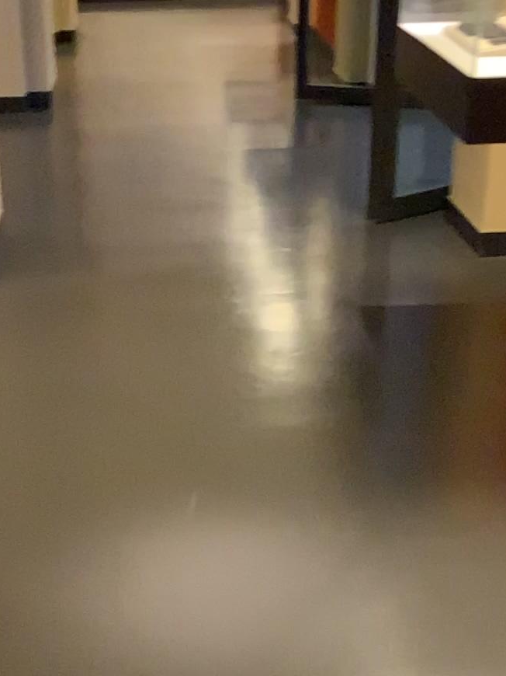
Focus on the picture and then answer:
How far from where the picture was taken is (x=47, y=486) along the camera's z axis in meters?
2.91

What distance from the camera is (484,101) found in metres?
2.94

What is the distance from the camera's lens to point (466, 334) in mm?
3840

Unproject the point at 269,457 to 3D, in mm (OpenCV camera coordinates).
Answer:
(40, 296, 3054)

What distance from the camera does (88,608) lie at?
2.43 m

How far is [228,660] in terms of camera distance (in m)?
2.27

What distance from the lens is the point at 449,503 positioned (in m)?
2.83

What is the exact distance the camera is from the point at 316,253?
4.61m

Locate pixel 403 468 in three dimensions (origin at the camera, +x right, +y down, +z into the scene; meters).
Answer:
(0.36, 0.32, 2.99)

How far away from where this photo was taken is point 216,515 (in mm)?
2776

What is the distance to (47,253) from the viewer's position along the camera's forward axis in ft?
15.2
